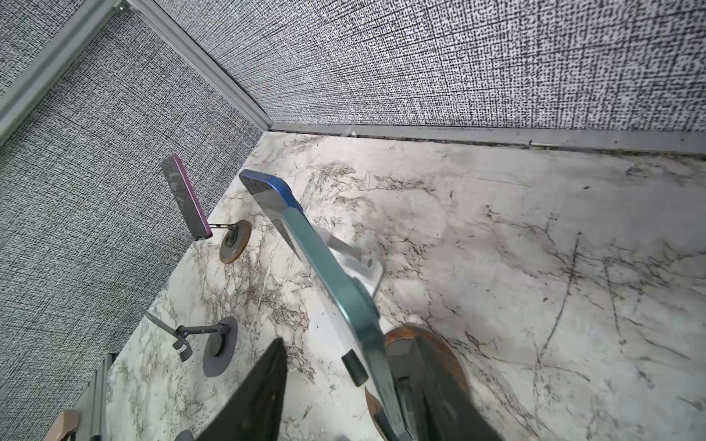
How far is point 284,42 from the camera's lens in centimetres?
43.2

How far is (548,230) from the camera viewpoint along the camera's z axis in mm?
217

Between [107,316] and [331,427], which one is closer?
[331,427]

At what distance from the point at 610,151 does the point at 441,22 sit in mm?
202

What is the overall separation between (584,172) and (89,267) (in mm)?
930

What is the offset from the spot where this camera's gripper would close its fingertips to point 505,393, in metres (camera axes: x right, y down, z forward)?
(0.125, 0.079, 0.093)

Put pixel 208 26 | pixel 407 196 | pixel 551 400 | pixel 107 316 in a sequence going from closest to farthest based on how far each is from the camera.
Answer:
1. pixel 551 400
2. pixel 407 196
3. pixel 208 26
4. pixel 107 316

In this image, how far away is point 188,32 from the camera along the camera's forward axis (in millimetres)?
585

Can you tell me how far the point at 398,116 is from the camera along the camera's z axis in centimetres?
41.0

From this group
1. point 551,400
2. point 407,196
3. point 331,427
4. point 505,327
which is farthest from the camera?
point 407,196

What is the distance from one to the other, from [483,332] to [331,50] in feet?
1.31

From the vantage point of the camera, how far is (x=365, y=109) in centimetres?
45.0

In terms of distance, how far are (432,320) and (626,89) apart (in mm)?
255

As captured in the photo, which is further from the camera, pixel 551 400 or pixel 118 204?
pixel 118 204

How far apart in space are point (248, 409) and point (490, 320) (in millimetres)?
217

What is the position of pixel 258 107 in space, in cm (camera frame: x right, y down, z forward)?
(-25.0, -29.0, 73.6)

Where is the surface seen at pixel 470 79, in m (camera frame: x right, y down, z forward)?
(0.151, -0.145, 0.289)

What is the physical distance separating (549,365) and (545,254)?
8.0cm

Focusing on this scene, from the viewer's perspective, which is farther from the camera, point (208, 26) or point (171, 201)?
point (171, 201)

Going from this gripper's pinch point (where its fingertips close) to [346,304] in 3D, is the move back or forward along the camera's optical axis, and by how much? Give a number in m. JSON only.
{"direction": "back", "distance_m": 0.022}

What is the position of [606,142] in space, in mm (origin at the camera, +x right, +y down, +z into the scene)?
(254, -62, 237)

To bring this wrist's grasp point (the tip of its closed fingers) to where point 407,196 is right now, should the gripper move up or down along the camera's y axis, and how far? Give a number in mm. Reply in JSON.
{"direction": "up", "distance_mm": 69}

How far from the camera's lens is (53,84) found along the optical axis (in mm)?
493

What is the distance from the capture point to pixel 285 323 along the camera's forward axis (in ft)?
1.14

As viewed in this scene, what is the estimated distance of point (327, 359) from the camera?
0.28 metres

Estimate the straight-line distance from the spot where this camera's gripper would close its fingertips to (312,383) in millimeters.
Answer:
233

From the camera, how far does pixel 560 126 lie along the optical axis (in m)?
0.27
